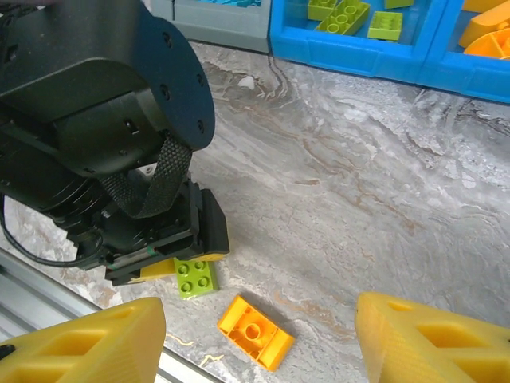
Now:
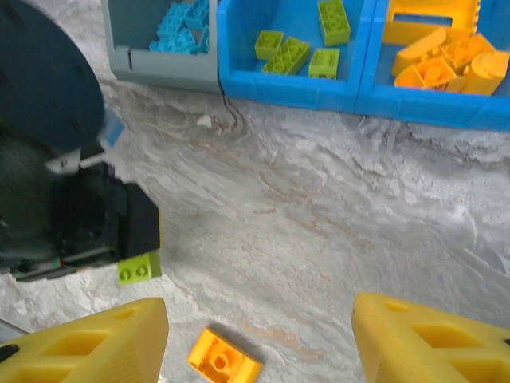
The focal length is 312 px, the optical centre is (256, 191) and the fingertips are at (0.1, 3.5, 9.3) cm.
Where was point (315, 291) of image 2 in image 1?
[356, 270]
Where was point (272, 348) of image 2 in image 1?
[305, 323]
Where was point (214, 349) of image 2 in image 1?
[246, 318]
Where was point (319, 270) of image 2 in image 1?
[362, 249]
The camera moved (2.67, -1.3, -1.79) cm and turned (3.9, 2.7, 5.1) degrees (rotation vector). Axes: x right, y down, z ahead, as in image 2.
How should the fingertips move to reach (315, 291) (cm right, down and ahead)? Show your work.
Same point in image 1: (356, 270)
Lens distortion: small
Without the rotation = (356, 270) rotated by (-3.9, -2.7, -5.1) degrees = (349, 283)
Shift in x = 349 - 315 = 34 px
Pixels from centre = 349 - 256 = 93 px
Depth = (focal length * move right - pixels from centre * move ahead) / shift = (312 * 2.67 - 93 * (-1.79)) / 34 = (833.04 - (-166.47)) / 34 = 999.51 / 34 = 29.4 cm
Right of the camera = (x - centre x) * depth / focal length = (315 - 256) * 29.4 / 312 = 5.6 cm
Down from the camera = (y - centre y) * depth / focal length = (291 - 191) * 29.4 / 312 = 9.4 cm
Offset = (right, down, depth) - fingertips = (5.6, 9.4, 29.4) - (0.1, 3.5, 9.3) = (5.5, 5.9, 20.1) cm
Between the fingers? no
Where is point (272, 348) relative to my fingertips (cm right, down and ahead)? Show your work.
Same point in image 1: (305, 323)
Lens distortion: small
Without the rotation = (305, 323) rotated by (-3.9, -2.7, -5.1) degrees = (304, 343)
Shift in x = 304 - 272 = 32 px
Pixels from centre = 304 - 256 = 48 px
Depth = (focal length * move right - pixels from centre * move ahead) / shift = (312 * 2.67 - 48 * (-1.79)) / 32 = (833.04 - (-85.92)) / 32 = 918.96 / 32 = 28.7 cm
Right of the camera = (x - centre x) * depth / focal length = (272 - 256) * 28.7 / 312 = 1.5 cm
Down from the camera = (y - centre y) * depth / focal length = (348 - 191) * 28.7 / 312 = 14.4 cm
Offset = (right, down, depth) - fingertips = (1.5, 14.4, 28.7) - (0.1, 3.5, 9.3) = (1.4, 10.9, 19.4) cm
Between the fingers? no
